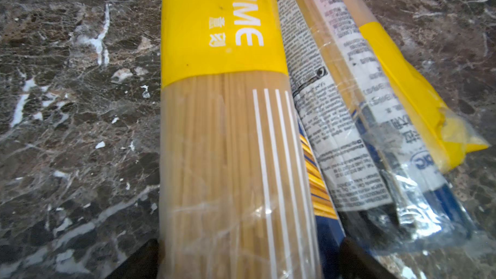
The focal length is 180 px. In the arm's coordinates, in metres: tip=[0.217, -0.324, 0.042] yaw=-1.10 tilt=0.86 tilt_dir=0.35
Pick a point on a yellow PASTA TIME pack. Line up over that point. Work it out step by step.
Yellow PASTA TIME pack: at (223, 154)
Going straight down, the gripper lands at: (246, 249)
Offset right in the image ≈ -0.014 m
Offset up in the image ≈ 0.039 m
Image right, in the arm's axes = (cos(yaw), sin(yaw)) = (cos(-1.10), sin(-1.10)) = (0.454, -0.891)
Image up, in the arm's axes = (-sin(yaw), cos(yaw)) = (0.891, 0.454)
Move = offset right × image right + offset up × image up = -0.014 × (0.454, -0.891) + 0.039 × (0.891, 0.454) = (0.028, 0.030) m
Goal = tip + move = (0.217, -0.324) + (0.028, 0.030) = (0.245, -0.294) m
Length of the move = √(0.028² + 0.030²) = 0.041 m
Already lined up (within 0.02 m)? 0.041 ≥ 0.02, so no
